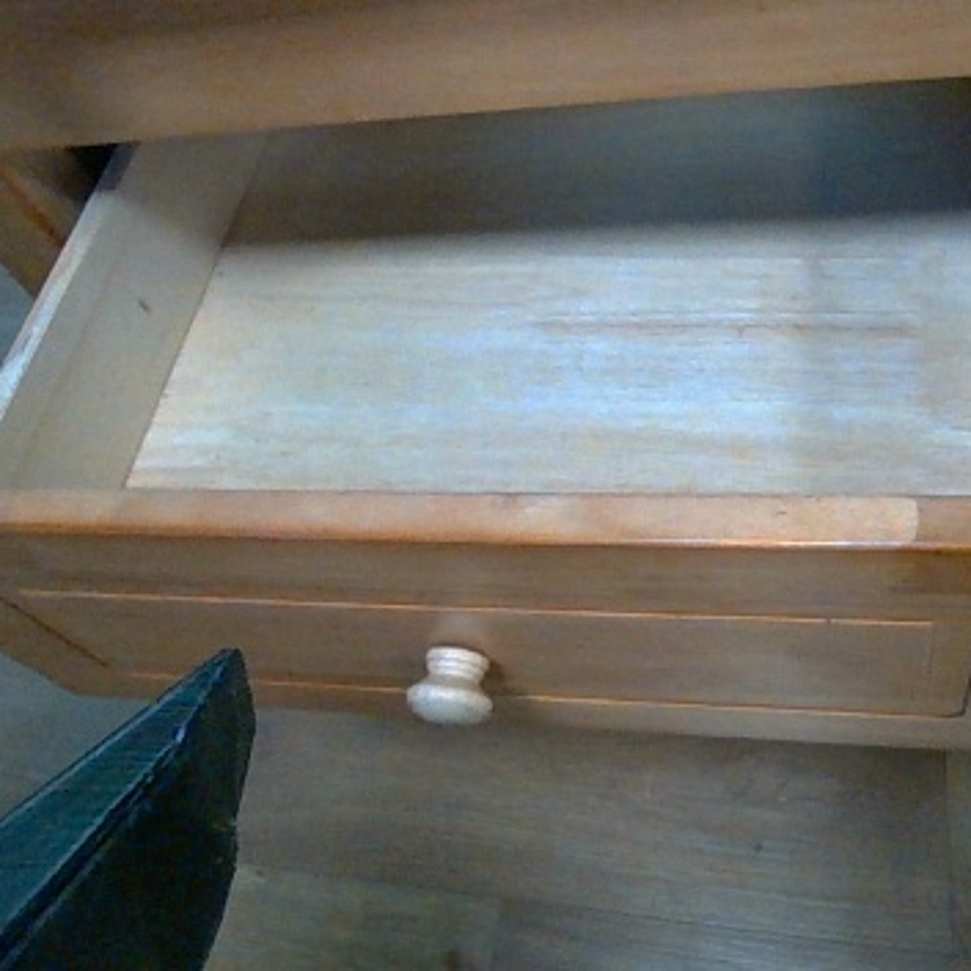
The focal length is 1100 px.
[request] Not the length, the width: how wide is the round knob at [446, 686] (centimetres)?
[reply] 2.0 centimetres
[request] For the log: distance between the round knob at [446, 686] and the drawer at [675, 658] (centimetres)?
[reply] 6.6 centimetres
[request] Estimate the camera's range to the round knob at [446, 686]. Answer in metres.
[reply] 0.312 metres
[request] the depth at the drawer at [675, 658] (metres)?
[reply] 0.303 metres
